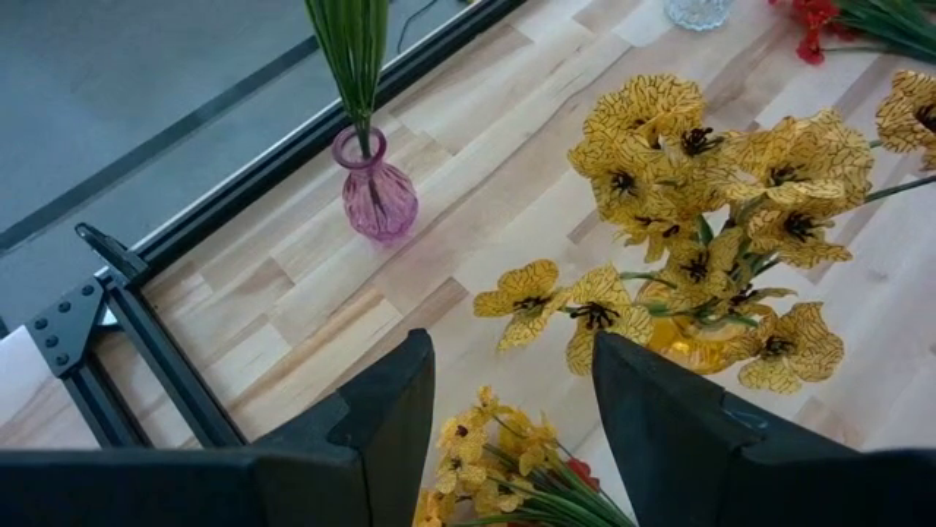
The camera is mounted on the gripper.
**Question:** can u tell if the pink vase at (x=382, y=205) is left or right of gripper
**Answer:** Left!

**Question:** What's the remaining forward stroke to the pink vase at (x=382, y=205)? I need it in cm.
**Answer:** 26.4 centimeters more.

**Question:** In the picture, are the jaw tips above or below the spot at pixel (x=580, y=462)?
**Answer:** The jaw tips appear above the spot at pixel (x=580, y=462) in the picture.

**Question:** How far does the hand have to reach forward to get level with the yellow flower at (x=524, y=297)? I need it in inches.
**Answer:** 1.3 inches along the approach axis.

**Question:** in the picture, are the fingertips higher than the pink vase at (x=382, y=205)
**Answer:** No.

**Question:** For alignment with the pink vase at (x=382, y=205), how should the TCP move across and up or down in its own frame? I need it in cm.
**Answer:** It's 8.0 centimeters to the left and 2.4 centimeters down.

